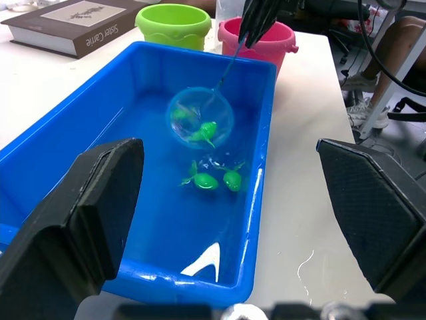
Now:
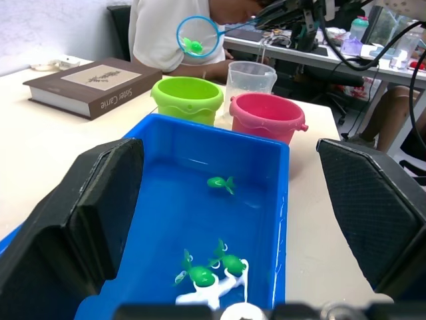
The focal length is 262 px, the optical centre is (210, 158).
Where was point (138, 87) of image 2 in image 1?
[124, 23]
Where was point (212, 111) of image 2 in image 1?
[200, 37]
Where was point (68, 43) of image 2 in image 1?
out of view
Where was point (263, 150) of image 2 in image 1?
[251, 71]
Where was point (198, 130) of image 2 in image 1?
[184, 55]
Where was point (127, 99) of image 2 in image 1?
[114, 37]
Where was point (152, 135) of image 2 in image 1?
[139, 64]
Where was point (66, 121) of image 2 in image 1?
[53, 61]
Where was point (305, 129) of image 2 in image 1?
[296, 50]
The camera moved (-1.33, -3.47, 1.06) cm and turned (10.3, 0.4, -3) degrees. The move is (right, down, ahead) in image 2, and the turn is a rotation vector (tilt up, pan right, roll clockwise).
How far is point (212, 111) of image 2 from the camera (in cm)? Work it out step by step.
In image 1: (200, 37)
Lens distortion: small
With the camera's turn undone = (200, 37) rotated by (-10.3, -0.4, 3) degrees = (204, 90)
Shift in y = 90 - 111 = -21 px
Pixels from centre = 90 - 158 = -68 px
Depth = (focal length * move down - pixels from centre * move ahead) / shift = (262 * (-3.47) - (-68) * 1.06) / (-21) = (-909.14 - (-72.08)) / (-21) = -837.06 / (-21) = 39.9 cm
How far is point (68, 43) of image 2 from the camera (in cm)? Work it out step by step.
In image 1: out of view, so can't triangulate
Depth ~ 76.0 cm
